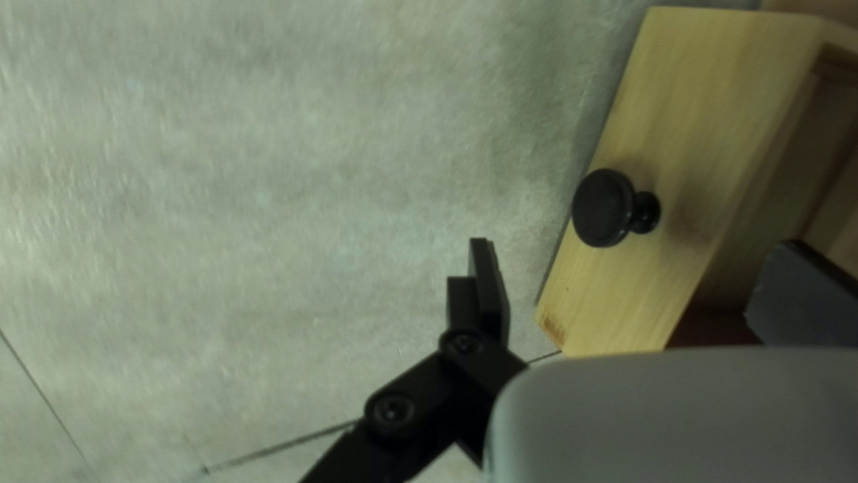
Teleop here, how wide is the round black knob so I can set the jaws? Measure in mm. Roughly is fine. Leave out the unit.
30
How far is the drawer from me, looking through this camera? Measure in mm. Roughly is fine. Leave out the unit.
180
